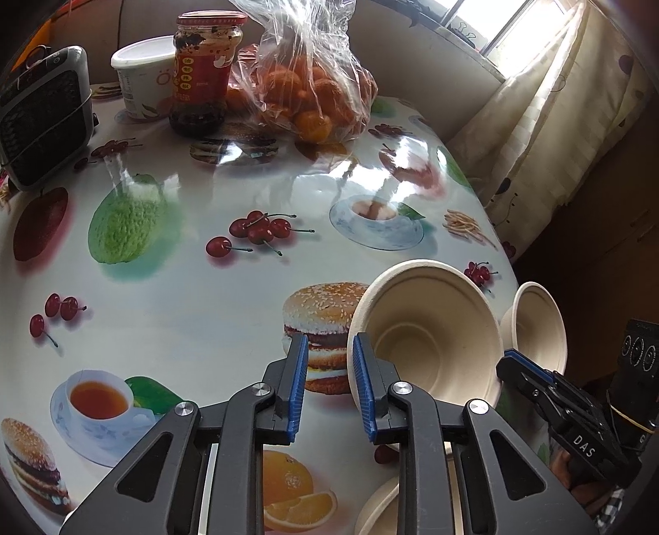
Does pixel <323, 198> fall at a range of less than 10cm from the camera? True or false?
false
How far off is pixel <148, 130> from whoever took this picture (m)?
Depth: 0.191m.
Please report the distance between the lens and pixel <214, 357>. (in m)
It's roughly 0.142m from the lens.
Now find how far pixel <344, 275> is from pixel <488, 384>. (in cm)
About 14.5cm apart.
